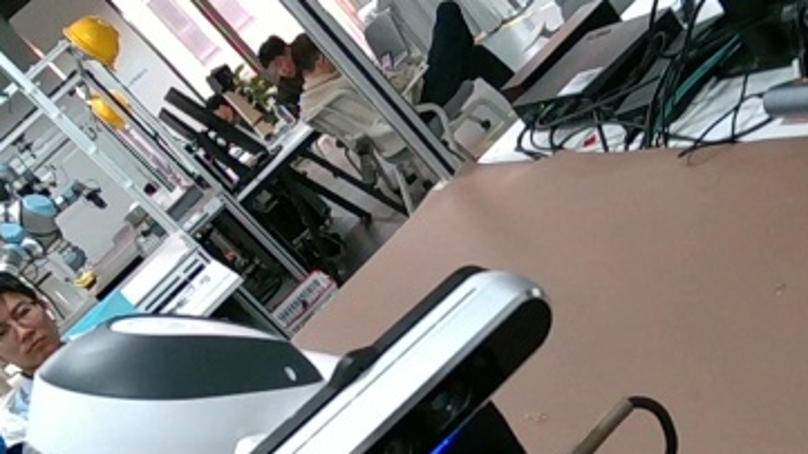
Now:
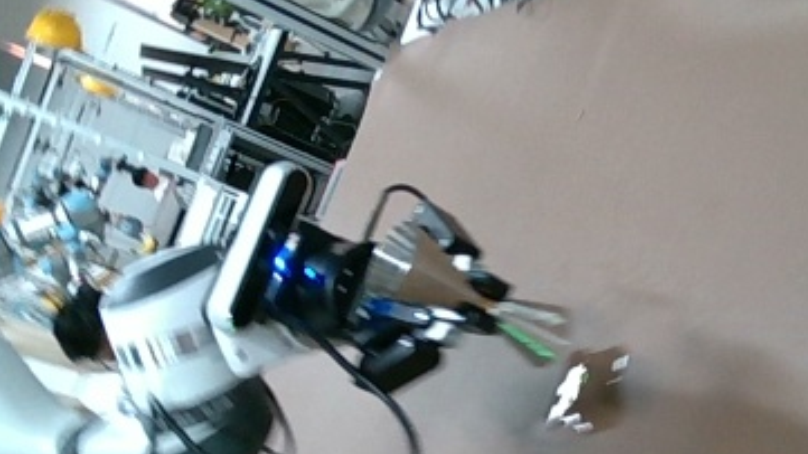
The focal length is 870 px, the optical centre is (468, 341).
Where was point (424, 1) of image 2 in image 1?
[530, 127]
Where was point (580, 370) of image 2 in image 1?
out of view
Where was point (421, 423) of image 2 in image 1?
out of view
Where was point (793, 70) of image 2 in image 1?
out of view
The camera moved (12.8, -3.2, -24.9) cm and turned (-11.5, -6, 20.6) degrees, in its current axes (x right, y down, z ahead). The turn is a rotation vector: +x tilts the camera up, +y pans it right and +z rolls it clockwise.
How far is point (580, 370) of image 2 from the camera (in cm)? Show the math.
In image 1: out of view, so can't triangulate
Estimated depth ≈ 67.1 cm
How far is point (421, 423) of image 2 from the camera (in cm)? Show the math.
In image 1: out of view, so can't triangulate
Estimated depth ≈ 91.5 cm
